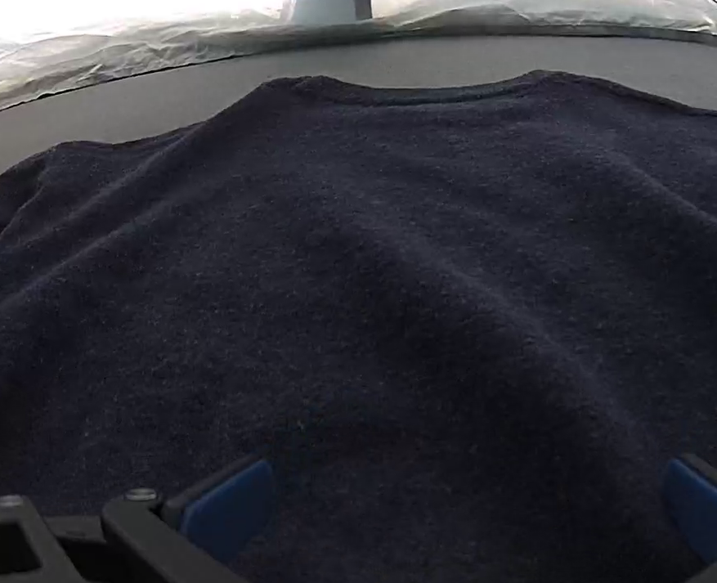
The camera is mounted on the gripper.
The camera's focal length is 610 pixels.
Which one is closer up, the point at (x=350, y=122) or the dark navy sweater at (x=461, y=274)?
[A] the point at (x=350, y=122)
[B] the dark navy sweater at (x=461, y=274)
Answer: B
What is the Euclidean distance between the dark navy sweater at (x=461, y=274) and the point at (x=682, y=397)?
[A] 15 cm
[B] 9 cm
[C] 6 cm
Answer: B
Which object lies further away from the lens, the point at (x=682, y=397) or the point at (x=517, y=51)?
[A] the point at (x=517, y=51)
[B] the point at (x=682, y=397)
Answer: A
How far back from the lens is the point at (x=574, y=213)?
[A] 26 cm
[B] 123 cm
[C] 267 cm
[D] 57 cm
Answer: A
Compute the depth of the point at (x=461, y=160) in camera coordinates.
[A] 48 cm
[B] 21 cm
[C] 32 cm
[D] 14 cm
Answer: C
Is the separation between the point at (x=268, y=427) and the camera under 40 cm?
[A] No
[B] Yes
Answer: B
How much distance separates the camera from the point at (x=535, y=415)?
[A] 16 cm
[B] 35 cm
Answer: A
